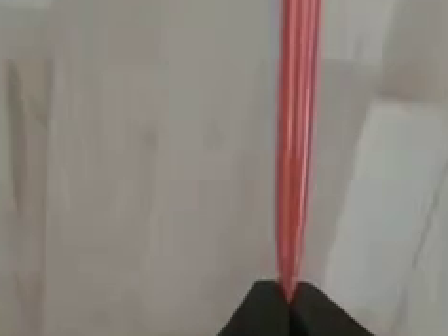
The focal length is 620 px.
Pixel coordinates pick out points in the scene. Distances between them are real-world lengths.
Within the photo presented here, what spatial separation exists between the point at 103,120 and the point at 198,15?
5.7cm

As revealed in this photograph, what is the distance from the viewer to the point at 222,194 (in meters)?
0.269

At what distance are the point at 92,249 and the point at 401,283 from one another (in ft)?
0.493

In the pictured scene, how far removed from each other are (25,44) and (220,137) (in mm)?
86

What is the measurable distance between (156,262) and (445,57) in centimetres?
15.5

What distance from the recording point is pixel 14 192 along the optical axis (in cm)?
26.0

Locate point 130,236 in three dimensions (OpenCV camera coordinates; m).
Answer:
(-0.042, 0.031, 0.271)

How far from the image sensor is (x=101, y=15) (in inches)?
9.54

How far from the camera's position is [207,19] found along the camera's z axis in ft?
0.805

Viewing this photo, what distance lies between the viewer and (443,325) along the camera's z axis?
1.012 ft

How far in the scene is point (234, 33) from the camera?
0.248m

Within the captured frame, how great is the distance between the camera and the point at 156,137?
258 mm

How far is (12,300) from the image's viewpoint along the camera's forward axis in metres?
0.275

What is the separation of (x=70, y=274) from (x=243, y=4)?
13.8 centimetres

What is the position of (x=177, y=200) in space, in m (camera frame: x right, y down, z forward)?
(-0.020, 0.014, 0.267)

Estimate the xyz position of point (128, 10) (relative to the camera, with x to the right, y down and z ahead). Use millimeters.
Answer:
(-37, -60, 242)

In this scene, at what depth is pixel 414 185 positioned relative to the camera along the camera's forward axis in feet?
0.928

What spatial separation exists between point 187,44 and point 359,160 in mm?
92
